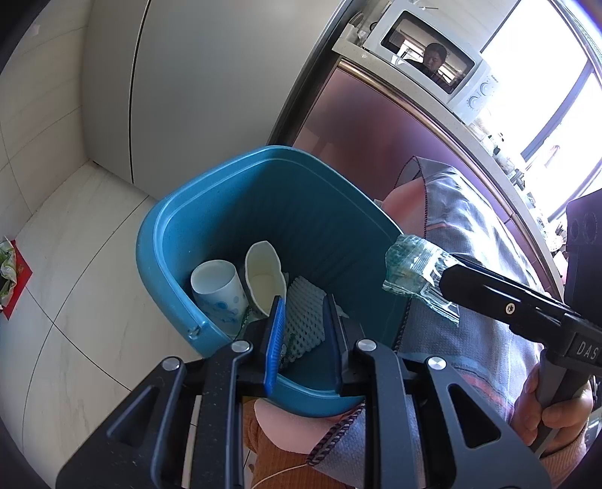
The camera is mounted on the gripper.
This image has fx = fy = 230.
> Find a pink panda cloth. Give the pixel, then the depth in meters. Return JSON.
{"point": null, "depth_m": null}
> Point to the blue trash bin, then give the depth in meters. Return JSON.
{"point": [180, 240], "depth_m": 0.173}
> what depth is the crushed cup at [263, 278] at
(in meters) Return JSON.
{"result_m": 0.260}
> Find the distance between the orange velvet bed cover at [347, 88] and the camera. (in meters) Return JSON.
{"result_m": null}
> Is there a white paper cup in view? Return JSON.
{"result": true}
